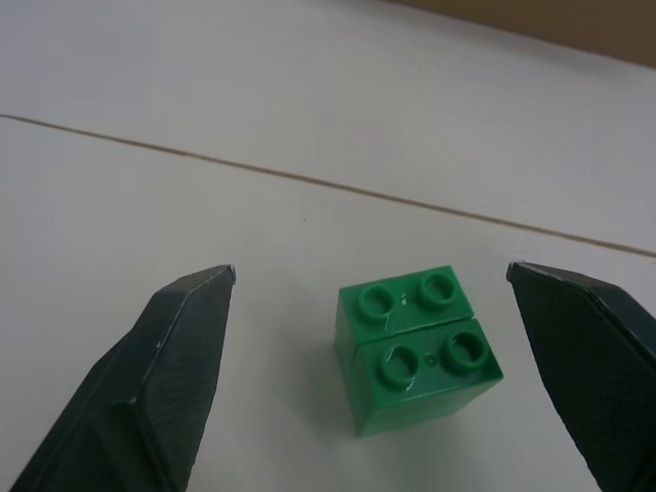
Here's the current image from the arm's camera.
Prompt: Compared with point 439,305, is point 632,264 farther from the camera? (Y/N)
Response: Y

Prompt: What distance separates the green cube @ 417,345 from the camera in cm?
Response: The image puts the green cube @ 417,345 at a depth of 9.5 centimetres.

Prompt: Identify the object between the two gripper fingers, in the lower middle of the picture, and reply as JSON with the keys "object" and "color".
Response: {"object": "toy building block", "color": "green"}

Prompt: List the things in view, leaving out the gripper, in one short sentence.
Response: There is a green toy building block on a white surface, with part of something brown at the top right.

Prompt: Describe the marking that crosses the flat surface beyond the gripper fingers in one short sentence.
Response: A thin, straight brown line runs across it, sloping down from left to right.

